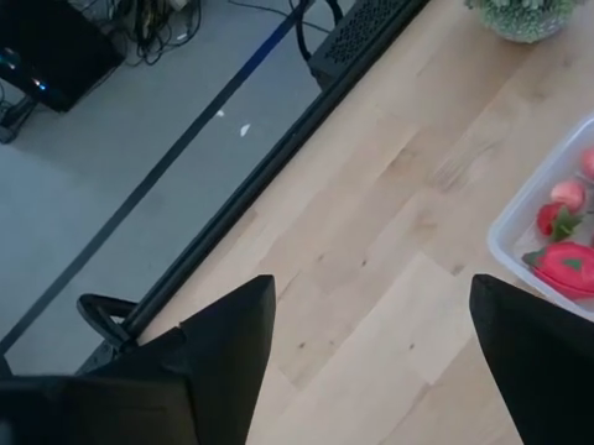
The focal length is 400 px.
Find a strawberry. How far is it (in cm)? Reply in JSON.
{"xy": [557, 220], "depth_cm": 36.0}
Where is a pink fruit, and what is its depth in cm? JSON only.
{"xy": [568, 190], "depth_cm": 37.2}
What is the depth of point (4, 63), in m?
1.881
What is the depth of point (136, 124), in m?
1.934
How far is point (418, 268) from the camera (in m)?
0.420
